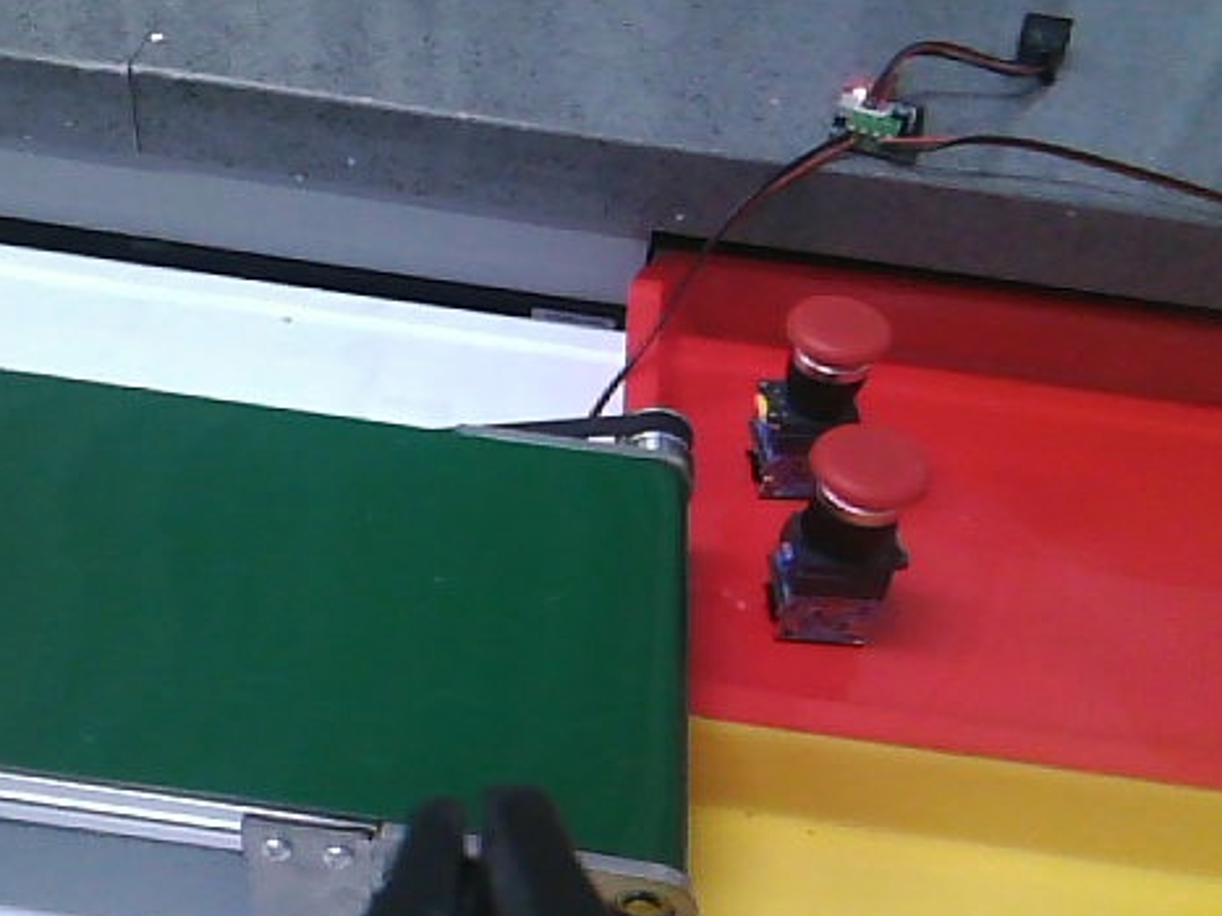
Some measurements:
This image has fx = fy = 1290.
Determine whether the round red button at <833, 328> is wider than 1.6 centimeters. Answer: yes
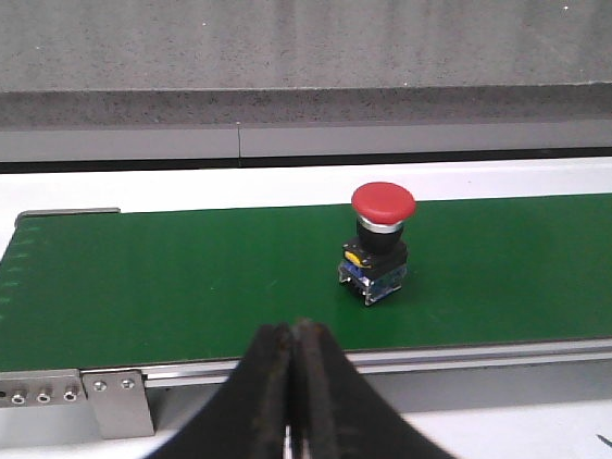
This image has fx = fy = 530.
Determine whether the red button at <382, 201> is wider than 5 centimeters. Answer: no
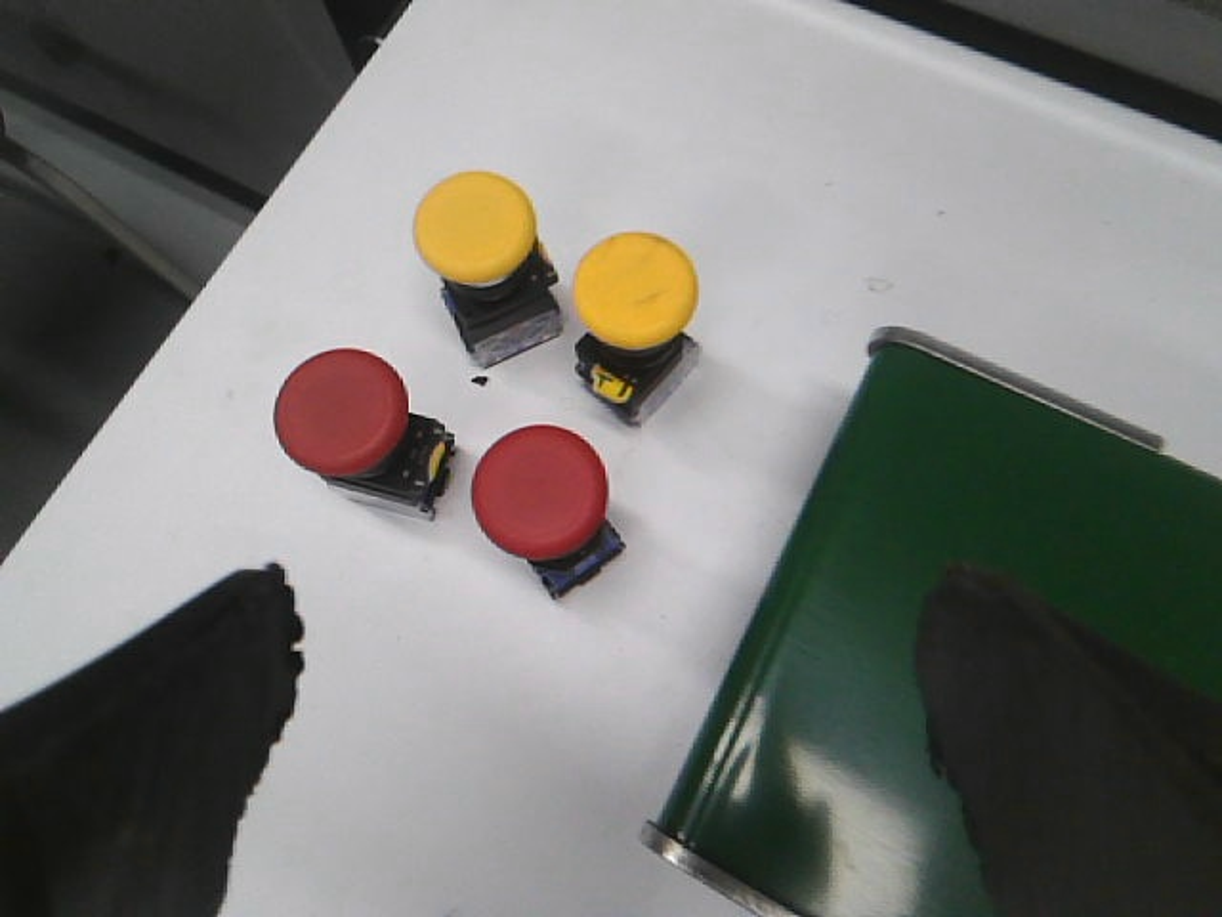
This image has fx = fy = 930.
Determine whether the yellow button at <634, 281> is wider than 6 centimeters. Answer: no
